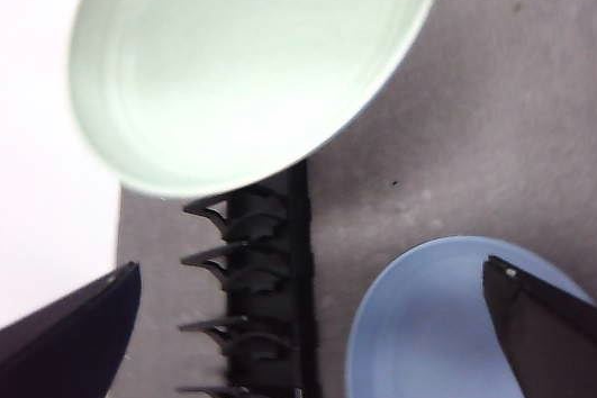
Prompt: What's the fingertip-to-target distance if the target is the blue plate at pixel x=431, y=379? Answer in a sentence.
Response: Right now, the blue plate at pixel x=431, y=379 is 11.1 in from the gripper tips.

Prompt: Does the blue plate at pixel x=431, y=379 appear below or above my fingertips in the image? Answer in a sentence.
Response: In the image, the blue plate at pixel x=431, y=379 is below the fingertips.

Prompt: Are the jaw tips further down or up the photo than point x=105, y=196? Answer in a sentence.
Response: The jaw tips are further down in the photo.

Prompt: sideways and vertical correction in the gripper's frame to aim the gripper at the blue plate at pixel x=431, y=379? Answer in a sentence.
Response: Aligning the claw with the blue plate at pixel x=431, y=379 in the gripper's own frame takes 3.4 in to the right and 7.8 in down.

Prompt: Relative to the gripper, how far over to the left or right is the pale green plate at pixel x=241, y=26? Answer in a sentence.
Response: The sideways correction needed to align the end effector with the pale green plate at pixel x=241, y=26 is 1.6 in to the left.

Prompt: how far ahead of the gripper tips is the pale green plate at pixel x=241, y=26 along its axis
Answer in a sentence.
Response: The approach depth from the fingertips to the pale green plate at pixel x=241, y=26 is about 7.5 in.

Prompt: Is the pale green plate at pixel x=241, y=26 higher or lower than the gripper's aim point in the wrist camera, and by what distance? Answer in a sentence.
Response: The TCP, moving up or down in the tool frame to center on the pale green plate at pixel x=241, y=26, needs to go 1.9 in up.

